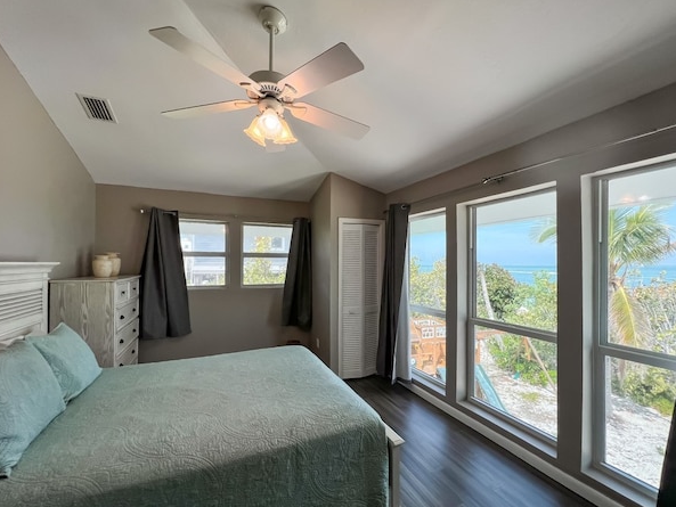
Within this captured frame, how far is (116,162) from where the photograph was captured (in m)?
3.17

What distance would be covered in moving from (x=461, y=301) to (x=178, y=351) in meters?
3.41

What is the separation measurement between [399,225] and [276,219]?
6.01 ft

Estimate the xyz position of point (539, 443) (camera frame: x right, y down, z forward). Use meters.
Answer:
(1.45, 1.37, 2.07)

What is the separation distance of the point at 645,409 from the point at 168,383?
9.19 feet

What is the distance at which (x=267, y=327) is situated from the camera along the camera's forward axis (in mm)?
4132

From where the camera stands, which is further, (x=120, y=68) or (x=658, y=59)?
(x=120, y=68)

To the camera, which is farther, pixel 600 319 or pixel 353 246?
pixel 353 246

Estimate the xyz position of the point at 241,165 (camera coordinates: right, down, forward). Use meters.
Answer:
(-1.11, -1.00, 3.40)

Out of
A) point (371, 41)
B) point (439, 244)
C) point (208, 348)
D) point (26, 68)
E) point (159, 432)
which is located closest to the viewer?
point (159, 432)

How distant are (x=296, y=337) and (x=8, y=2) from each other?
12.7 feet

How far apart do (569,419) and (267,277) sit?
3.52 meters

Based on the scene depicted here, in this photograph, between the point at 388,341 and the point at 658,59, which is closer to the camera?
the point at 658,59

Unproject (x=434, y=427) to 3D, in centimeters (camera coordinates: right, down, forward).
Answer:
(84, 152, 252)

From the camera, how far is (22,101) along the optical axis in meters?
2.11

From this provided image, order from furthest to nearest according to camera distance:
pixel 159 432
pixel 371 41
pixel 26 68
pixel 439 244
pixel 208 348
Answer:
1. pixel 208 348
2. pixel 439 244
3. pixel 26 68
4. pixel 371 41
5. pixel 159 432

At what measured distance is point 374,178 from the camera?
3432 millimetres

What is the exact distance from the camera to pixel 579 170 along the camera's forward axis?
184cm

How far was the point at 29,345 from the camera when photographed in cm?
143

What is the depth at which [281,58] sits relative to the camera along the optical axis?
1.96 m

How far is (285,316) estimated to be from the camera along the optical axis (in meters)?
4.13

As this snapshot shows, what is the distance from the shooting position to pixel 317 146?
10.1ft

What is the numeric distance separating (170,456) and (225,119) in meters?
2.57
